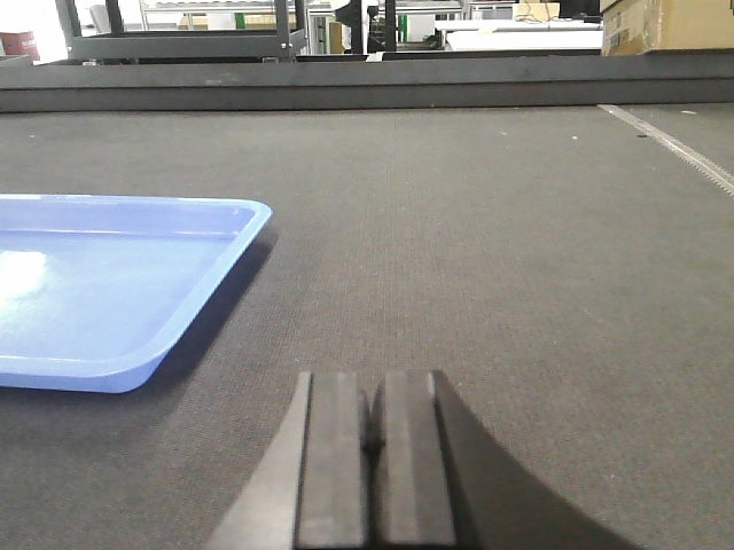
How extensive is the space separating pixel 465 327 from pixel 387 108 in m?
0.705

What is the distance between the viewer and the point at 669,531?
239 mm

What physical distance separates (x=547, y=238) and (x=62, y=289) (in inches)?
15.33

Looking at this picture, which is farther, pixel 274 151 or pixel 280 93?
pixel 280 93

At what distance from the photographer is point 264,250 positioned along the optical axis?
1.599 feet

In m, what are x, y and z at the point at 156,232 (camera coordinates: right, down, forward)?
(-0.190, -0.022, 0.516)

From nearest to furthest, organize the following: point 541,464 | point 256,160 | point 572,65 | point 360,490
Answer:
point 360,490
point 541,464
point 256,160
point 572,65

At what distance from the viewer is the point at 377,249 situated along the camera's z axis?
0.486 m

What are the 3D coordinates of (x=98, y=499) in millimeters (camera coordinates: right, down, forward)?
(-121, 110, 259)

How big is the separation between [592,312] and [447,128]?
1.711 ft

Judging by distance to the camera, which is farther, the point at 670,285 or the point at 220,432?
the point at 670,285

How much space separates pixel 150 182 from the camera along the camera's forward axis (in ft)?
2.182

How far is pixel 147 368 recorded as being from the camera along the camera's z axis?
30.8 cm

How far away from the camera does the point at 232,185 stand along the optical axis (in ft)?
2.160

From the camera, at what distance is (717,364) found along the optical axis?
1.109ft

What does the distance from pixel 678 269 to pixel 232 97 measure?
0.806m

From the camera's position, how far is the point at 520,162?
2.293ft
